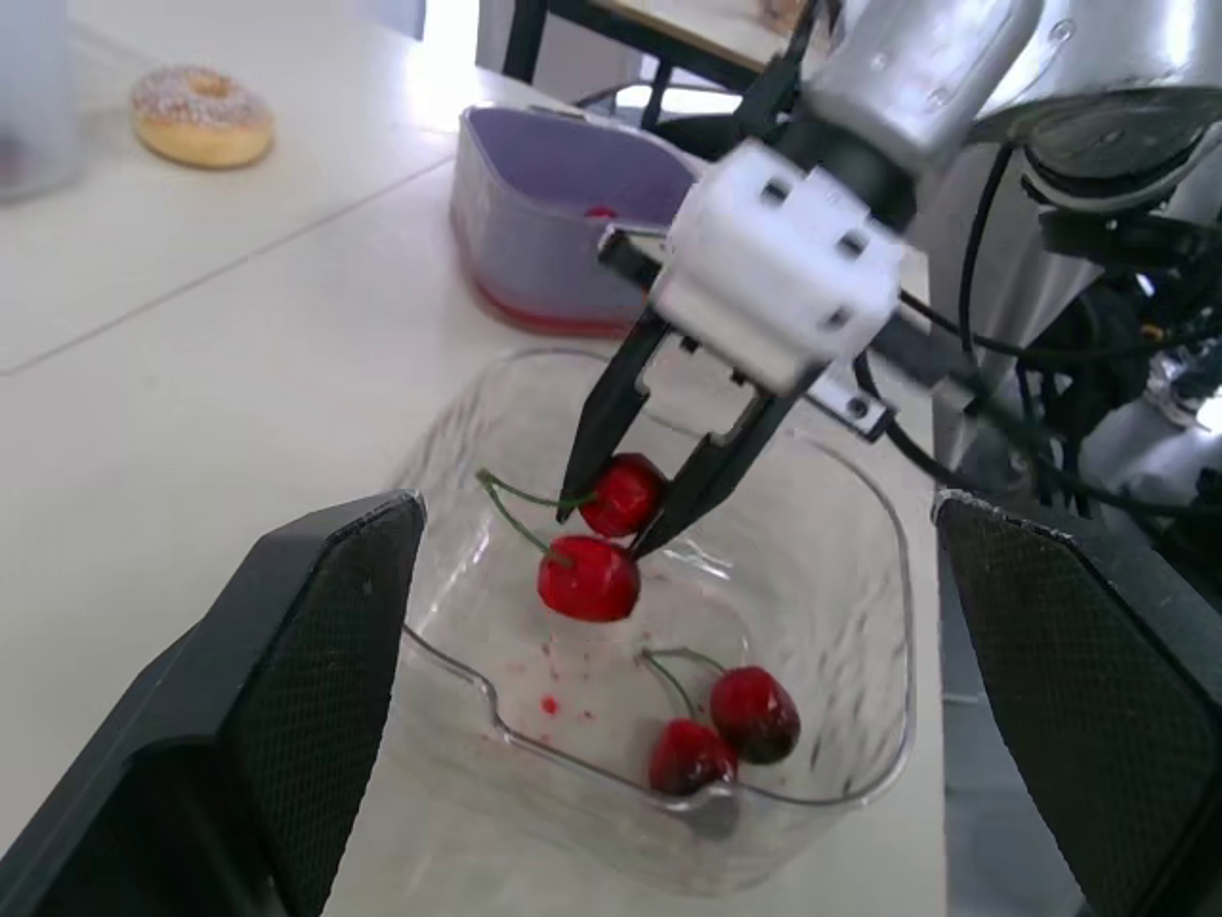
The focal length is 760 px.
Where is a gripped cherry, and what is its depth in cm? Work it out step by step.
Location: (631, 491)
Edges: (599, 534), (650, 462)
Size in the image = sqrt((650 - 599)^2 + (534 - 462)^2) = 88 px
Actual size: about 2.9 cm
Distance = focal length * actual size / size in the image = 760 * 2.9 / 88 = 25.0 cm
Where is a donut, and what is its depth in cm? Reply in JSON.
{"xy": [197, 115], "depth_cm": 43.3}
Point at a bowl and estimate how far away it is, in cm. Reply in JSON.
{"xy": [527, 711], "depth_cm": 24.5}
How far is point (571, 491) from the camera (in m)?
0.243
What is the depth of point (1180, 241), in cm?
27.7
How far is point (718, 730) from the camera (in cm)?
24.9
